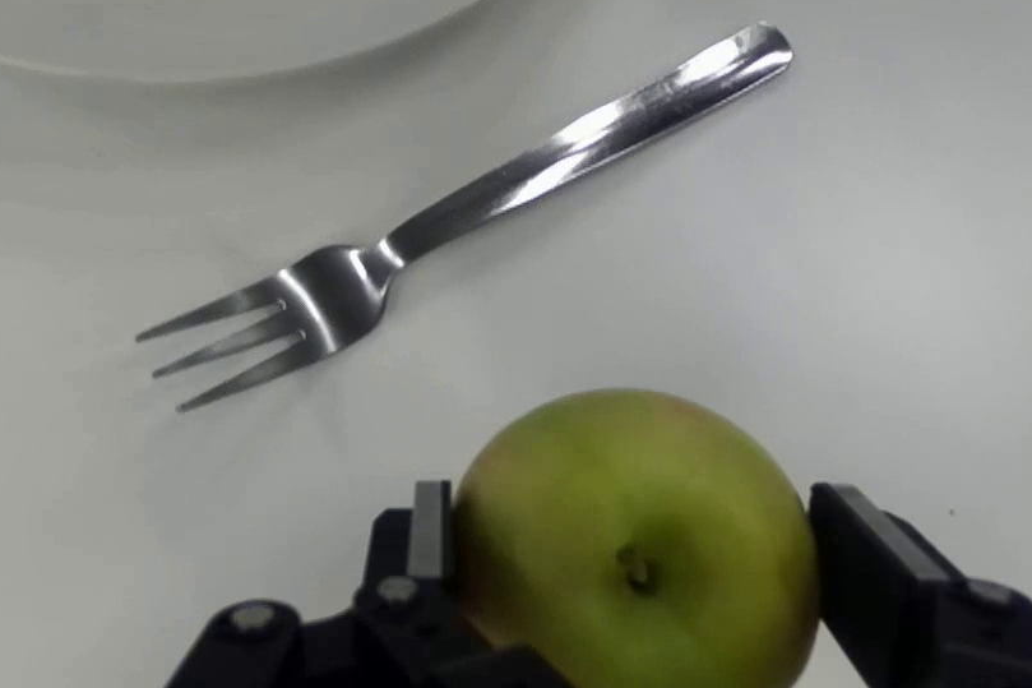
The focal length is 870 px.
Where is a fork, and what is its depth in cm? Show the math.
Position in the image: (338, 298)
Opposite edges: (186, 369), (788, 67)
Apparent size = √((788 − 186)² + (369 − 67)²) = 674 px
True size ≈ 17.8 cm
Depth = focal length × true size ÷ apparent size = 870 × 17.8 ÷ 674 = 23.0 cm
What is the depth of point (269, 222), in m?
0.220
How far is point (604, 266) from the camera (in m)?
0.226
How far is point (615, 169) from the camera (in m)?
0.230
